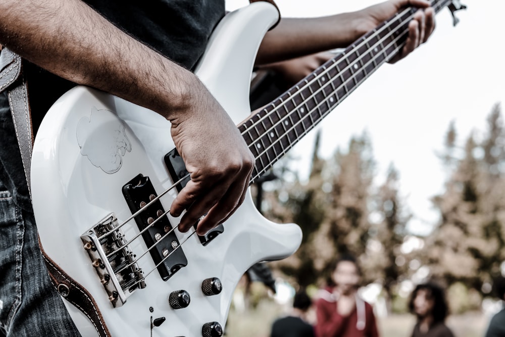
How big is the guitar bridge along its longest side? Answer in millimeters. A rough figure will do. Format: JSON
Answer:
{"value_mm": 78}
